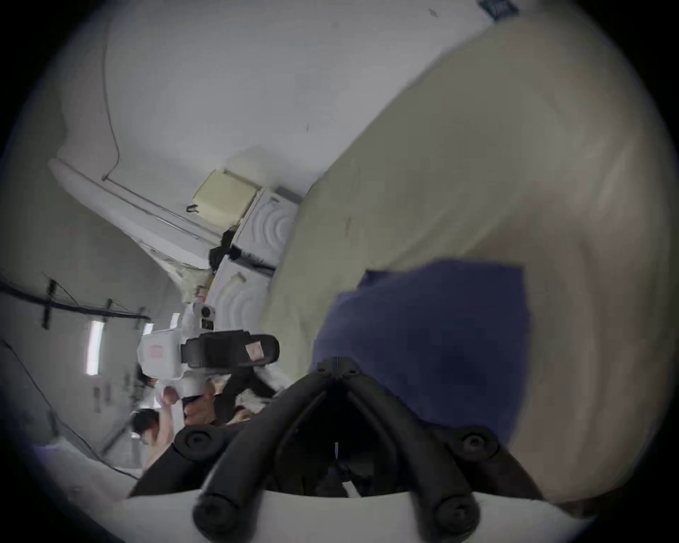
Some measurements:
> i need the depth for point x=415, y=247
~21.9cm
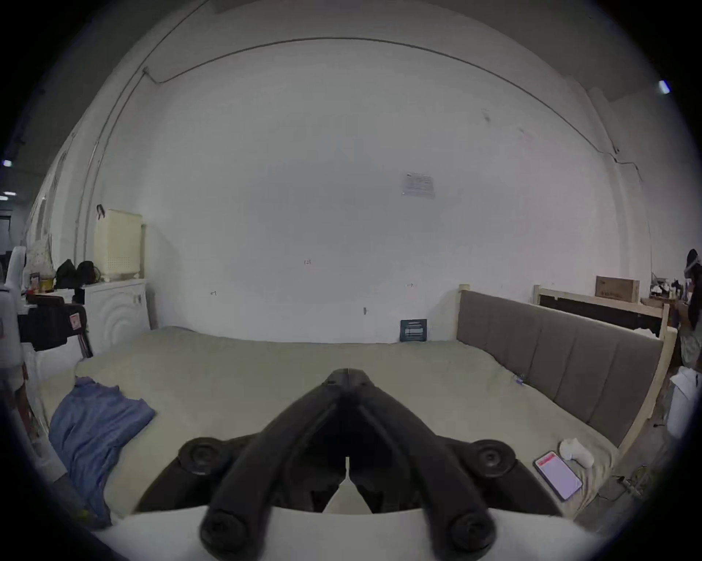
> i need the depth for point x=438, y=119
~113.2cm
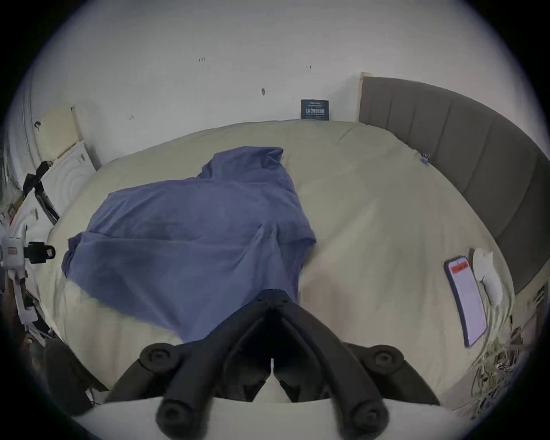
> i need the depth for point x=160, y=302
~16.6cm
